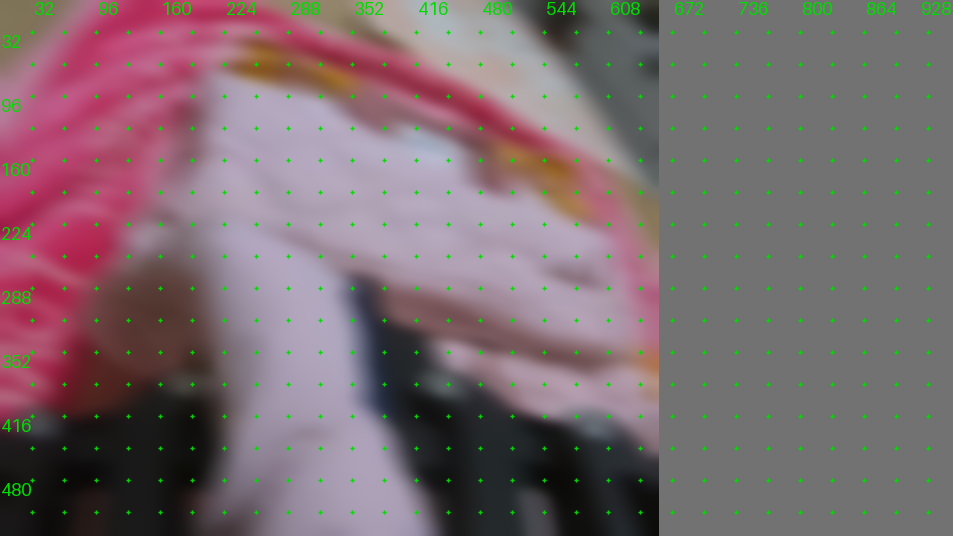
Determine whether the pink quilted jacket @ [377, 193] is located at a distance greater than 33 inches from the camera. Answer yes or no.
No.
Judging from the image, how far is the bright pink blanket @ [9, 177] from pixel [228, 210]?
6.9 inches.
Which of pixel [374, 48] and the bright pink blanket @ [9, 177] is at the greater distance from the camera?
Pixel [374, 48].
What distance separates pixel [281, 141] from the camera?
15.2 inches.
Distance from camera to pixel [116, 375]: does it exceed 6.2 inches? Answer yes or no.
Yes.
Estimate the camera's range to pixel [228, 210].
13.1 inches.
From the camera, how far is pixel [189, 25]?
21.1 inches.
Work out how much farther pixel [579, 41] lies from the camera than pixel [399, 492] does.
78.4 inches.
